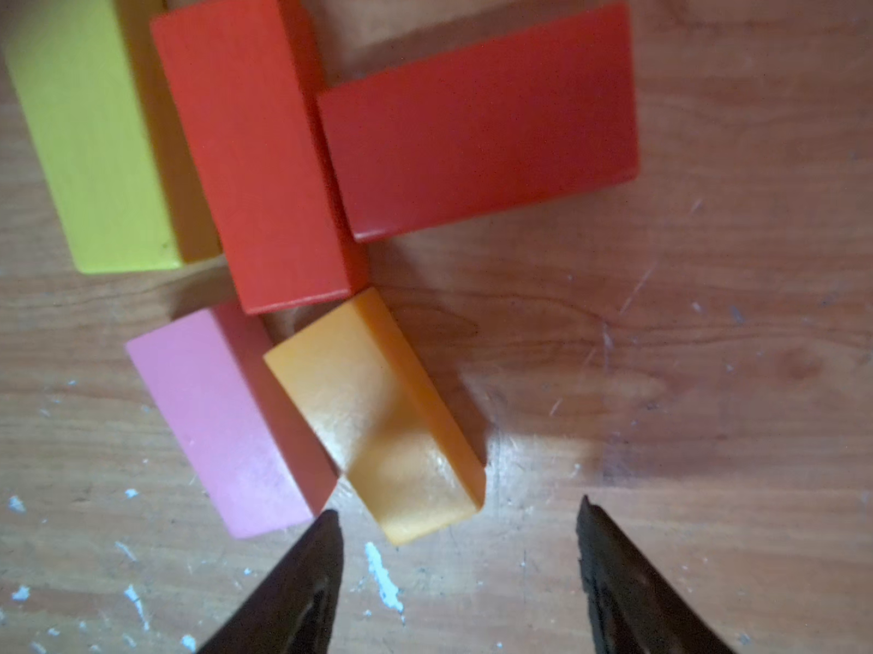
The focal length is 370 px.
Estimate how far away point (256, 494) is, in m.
0.109
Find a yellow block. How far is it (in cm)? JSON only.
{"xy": [88, 78], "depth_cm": 8.4}
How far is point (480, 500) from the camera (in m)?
0.101
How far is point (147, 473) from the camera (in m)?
0.131
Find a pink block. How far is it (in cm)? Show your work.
Pixel: (251, 448)
Edge pixels: (184, 317), (288, 526)
Apparent span = √((288 − 184)² + (526 − 317)²) = 233 px
Actual span ≈ 6.4 cm
Depth = focal length × actual span ÷ apparent span = 370 × 6.4 ÷ 233 = 10.2 cm
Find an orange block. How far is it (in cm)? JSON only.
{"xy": [237, 48], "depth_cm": 7.9}
